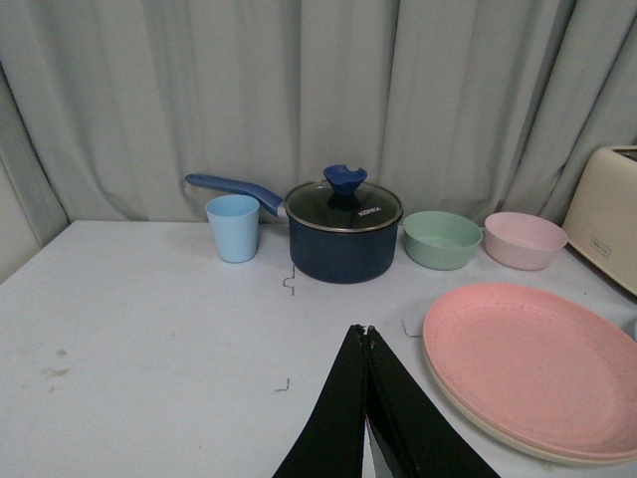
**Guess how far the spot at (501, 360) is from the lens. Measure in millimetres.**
423 millimeters

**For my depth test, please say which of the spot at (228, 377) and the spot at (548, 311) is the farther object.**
the spot at (548, 311)

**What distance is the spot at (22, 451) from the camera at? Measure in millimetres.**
344 millimeters

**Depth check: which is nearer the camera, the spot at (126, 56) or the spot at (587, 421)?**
the spot at (587, 421)

